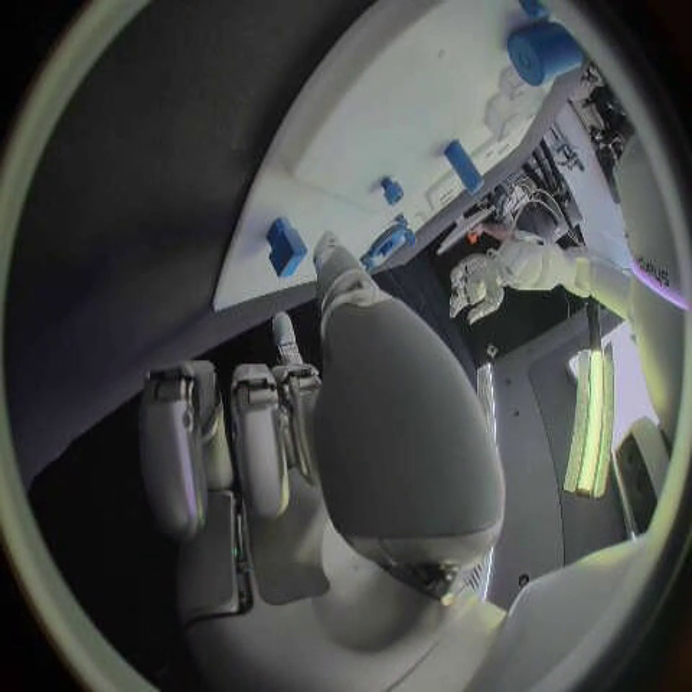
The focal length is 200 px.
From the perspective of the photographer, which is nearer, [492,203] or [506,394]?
[492,203]

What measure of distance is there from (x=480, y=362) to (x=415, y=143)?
115.48 inches

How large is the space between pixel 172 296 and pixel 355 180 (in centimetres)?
13.3

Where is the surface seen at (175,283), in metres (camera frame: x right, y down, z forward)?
(-0.105, -0.032, 0.094)

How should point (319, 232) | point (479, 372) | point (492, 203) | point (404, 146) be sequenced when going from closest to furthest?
1. point (404, 146)
2. point (319, 232)
3. point (492, 203)
4. point (479, 372)

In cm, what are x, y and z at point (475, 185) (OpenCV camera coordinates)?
(10.7, -10.3, 11.3)

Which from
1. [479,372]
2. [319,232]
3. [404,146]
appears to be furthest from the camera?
[479,372]

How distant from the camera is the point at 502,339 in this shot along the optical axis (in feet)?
6.997

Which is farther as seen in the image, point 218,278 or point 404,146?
point 218,278

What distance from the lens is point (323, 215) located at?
0.447 ft

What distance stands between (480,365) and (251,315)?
295.7 centimetres

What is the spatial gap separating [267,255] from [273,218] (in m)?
0.034

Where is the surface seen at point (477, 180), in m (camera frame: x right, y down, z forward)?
(0.109, -0.105, 0.110)

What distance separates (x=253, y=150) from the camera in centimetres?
6.6

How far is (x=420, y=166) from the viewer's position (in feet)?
0.407

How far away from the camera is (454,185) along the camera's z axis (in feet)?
0.730

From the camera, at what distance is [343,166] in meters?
0.085

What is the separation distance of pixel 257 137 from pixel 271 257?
6.0cm

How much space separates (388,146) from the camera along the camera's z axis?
0.087 metres

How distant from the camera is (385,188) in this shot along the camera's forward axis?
11.6 cm

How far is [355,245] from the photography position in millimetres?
237

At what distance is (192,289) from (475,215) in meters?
1.834

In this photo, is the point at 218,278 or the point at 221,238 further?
the point at 218,278
